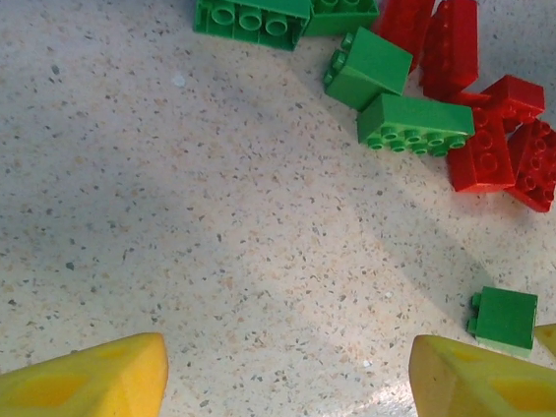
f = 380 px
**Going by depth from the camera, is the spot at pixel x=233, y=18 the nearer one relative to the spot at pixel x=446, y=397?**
No

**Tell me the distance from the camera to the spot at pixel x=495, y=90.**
Close to 0.257 metres.

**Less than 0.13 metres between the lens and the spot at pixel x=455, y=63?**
No

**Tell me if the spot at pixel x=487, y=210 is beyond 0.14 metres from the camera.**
Yes

